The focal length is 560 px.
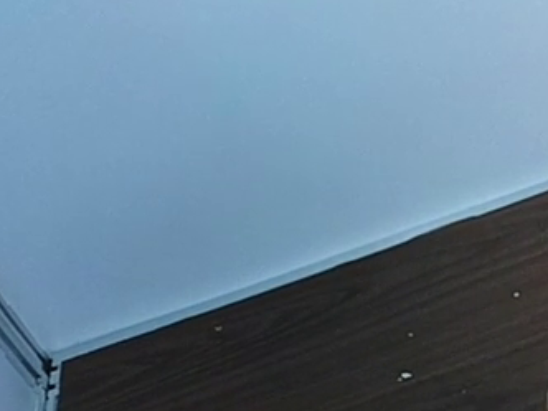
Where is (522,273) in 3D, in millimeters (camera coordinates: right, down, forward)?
(248, 68, 515)

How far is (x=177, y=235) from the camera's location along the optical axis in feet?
1.949

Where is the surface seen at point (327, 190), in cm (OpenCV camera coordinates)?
(5.8, -1.6, 59.5)

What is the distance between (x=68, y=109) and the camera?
51.0 cm

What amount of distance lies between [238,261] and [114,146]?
7.45 inches

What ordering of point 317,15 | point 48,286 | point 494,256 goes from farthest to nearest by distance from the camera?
1. point 48,286
2. point 494,256
3. point 317,15

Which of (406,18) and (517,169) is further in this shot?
(517,169)

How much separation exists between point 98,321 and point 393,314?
346mm

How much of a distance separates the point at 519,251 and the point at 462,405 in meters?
0.199

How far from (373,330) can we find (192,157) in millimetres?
247

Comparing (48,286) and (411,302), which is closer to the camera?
(411,302)

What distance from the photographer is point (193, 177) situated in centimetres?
56.6

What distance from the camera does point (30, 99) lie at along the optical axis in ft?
1.638

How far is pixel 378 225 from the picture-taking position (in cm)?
62.8

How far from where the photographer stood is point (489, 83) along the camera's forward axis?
559 mm

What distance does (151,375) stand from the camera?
0.557 meters

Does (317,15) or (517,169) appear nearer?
(317,15)

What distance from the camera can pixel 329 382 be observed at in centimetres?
48.3

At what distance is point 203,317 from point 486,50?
42.1 centimetres

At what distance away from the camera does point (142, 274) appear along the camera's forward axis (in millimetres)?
611

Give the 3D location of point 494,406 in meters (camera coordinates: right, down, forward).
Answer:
(0.175, 0.165, 0.406)

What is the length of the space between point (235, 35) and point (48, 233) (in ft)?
0.933

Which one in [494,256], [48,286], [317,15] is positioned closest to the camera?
[317,15]
